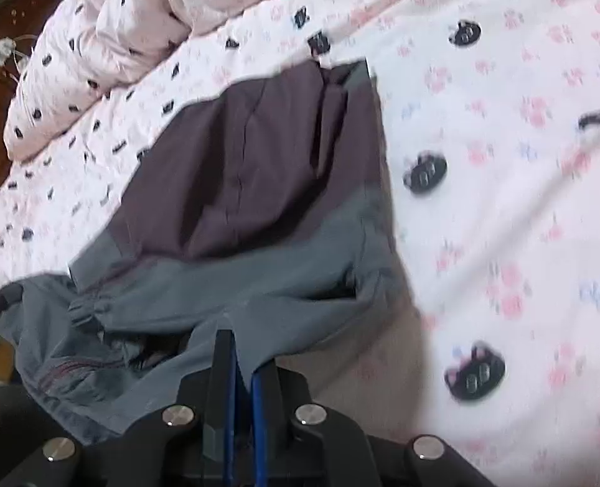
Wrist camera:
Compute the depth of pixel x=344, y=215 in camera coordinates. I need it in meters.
It's 0.246m away.
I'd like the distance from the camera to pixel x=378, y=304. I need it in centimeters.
About 21.6cm from the camera.
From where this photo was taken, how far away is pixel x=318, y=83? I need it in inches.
Maybe 11.8in.
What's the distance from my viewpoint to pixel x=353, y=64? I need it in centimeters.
Pixel x=353, y=64 sits about 30.6cm away.
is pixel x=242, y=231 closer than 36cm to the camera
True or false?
True
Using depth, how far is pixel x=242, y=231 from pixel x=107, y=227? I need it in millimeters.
Best guess: 219mm.
